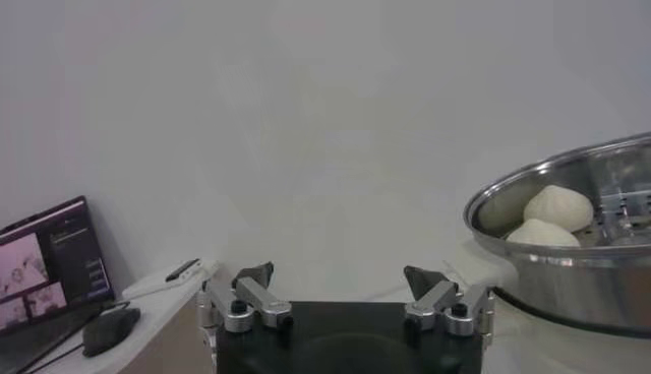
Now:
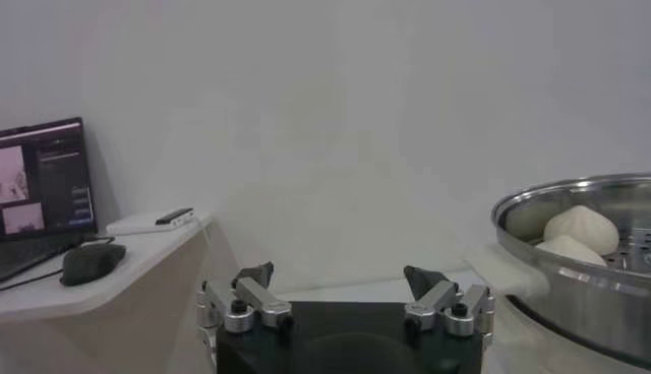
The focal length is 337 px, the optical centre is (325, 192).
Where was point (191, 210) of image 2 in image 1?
[198, 261]
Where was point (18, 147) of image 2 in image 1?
[33, 234]
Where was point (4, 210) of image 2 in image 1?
[29, 296]
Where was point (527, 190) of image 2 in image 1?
[494, 183]
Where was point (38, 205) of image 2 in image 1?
[57, 285]
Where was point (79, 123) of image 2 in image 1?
[83, 201]
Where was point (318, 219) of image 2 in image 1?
[318, 245]
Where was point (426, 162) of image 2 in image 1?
[408, 170]
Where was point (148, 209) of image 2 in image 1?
[158, 268]
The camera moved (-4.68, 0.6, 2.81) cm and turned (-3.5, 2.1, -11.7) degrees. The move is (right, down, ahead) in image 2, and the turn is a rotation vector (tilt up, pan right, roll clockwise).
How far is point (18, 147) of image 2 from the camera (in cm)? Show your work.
Match in image 1: (33, 234)
Lens distortion: small
Without the rotation = (33, 234) rotated by (3.5, -2.1, 11.7) degrees = (10, 151)
Disparity in x = 10 − 18 = -8 px, too small to triangulate
Depth ≈ 73.8 cm
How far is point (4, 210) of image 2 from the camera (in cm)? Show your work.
Match in image 1: (29, 296)
Lens distortion: small
Without the rotation = (29, 296) rotated by (3.5, -2.1, 11.7) degrees = (-3, 213)
Disparity in x = -3 − 4 = -7 px, too small to triangulate
Depth ≈ 74.6 cm
